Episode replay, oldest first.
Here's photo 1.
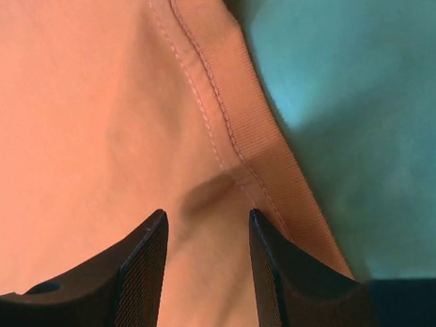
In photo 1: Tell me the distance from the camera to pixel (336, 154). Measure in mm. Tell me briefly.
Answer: Pixel (336, 154) is at a depth of 130 millimetres.
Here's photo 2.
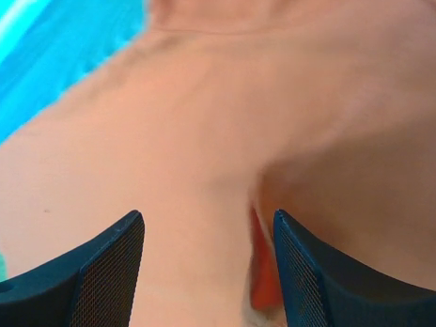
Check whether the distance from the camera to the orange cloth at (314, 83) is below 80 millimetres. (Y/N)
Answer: N
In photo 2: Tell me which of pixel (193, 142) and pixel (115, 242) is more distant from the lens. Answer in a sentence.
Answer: Between pixel (193, 142) and pixel (115, 242), the greater distance from the camera belongs to pixel (193, 142).
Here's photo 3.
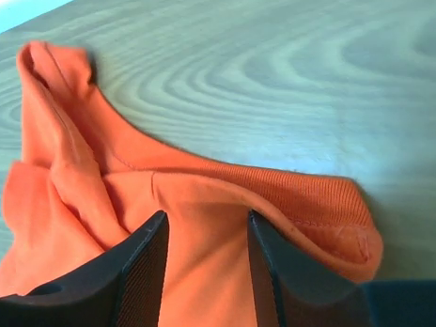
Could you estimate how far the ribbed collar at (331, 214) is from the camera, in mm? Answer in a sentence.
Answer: The range from the camera to the ribbed collar at (331, 214) is 131 millimetres.
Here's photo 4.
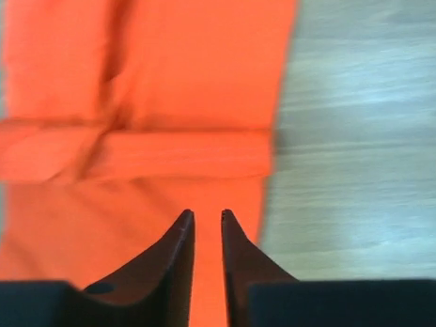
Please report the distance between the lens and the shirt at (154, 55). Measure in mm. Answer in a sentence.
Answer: From where the picture was taken, the shirt at (154, 55) is about 247 millimetres away.
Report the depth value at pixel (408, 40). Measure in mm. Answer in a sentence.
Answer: Relative to the camera, pixel (408, 40) sits at a depth of 215 millimetres.
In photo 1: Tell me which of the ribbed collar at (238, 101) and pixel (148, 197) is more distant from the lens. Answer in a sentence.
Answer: Of the two, the ribbed collar at (238, 101) and pixel (148, 197), the farther is pixel (148, 197).
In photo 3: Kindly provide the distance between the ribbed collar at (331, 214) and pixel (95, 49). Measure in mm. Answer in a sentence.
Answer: The Euclidean distance from the ribbed collar at (331, 214) to pixel (95, 49) measures 161 millimetres.
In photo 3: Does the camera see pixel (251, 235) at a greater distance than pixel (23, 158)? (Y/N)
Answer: N
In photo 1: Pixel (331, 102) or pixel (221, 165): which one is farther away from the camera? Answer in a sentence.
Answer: Of the two, pixel (331, 102) and pixel (221, 165), the farther is pixel (221, 165).
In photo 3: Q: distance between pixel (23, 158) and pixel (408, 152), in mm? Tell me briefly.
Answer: The 3D distance between pixel (23, 158) and pixel (408, 152) comes to 236 millimetres.
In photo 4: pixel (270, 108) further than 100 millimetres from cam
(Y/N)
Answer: Y
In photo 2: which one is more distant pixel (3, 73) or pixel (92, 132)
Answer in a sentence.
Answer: Given pixel (3, 73) and pixel (92, 132), the farther one from the lens is pixel (3, 73).
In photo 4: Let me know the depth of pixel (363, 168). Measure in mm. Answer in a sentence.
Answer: From where the picture was taken, pixel (363, 168) is about 233 millimetres away.
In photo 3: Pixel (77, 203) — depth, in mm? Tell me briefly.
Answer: Pixel (77, 203) is at a depth of 206 millimetres.
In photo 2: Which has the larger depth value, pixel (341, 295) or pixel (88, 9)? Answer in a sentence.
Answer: Of pixel (341, 295) and pixel (88, 9), the more distant from the viewpoint is pixel (88, 9).
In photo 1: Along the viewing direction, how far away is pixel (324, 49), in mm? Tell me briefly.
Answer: The depth at pixel (324, 49) is 122 millimetres.
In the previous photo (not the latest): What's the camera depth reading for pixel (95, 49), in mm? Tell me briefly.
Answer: Judging by eye, pixel (95, 49) is 212 millimetres from the camera.
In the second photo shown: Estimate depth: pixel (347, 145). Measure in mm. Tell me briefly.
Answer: The camera is separated from pixel (347, 145) by 151 millimetres.
